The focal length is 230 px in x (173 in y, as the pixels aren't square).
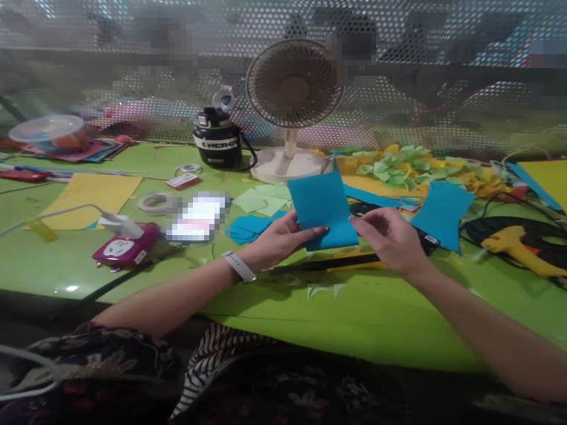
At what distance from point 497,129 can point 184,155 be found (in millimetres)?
1073

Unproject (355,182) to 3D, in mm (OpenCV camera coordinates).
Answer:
(177, -99, 574)

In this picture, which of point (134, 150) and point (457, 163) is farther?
point (134, 150)

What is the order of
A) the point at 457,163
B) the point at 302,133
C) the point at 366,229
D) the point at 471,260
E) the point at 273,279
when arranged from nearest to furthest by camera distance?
1. the point at 366,229
2. the point at 273,279
3. the point at 471,260
4. the point at 457,163
5. the point at 302,133

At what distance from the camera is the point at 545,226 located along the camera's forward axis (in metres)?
0.469

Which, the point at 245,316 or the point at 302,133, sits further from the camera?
the point at 302,133

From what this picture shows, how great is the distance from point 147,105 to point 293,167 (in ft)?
2.374

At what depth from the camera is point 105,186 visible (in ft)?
1.735

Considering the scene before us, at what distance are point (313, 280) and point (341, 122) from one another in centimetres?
74.3

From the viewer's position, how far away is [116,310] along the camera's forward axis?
0.827 ft

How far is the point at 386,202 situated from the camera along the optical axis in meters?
0.514

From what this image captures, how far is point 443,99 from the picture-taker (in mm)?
1229

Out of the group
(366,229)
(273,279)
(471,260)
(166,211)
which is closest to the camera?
(366,229)

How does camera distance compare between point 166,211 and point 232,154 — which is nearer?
point 166,211

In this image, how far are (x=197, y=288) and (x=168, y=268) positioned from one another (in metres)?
0.117

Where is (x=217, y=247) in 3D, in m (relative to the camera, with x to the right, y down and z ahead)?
(-0.117, 0.081, 0.405)

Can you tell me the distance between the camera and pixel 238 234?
43.0 cm

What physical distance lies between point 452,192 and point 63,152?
3.201ft

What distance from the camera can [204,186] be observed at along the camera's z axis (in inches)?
21.78

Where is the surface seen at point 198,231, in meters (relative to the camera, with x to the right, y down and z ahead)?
(-0.147, 0.044, 0.395)

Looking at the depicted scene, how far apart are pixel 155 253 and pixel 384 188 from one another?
514 millimetres

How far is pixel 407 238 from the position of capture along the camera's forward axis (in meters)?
0.280

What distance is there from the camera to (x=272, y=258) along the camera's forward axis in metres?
0.306
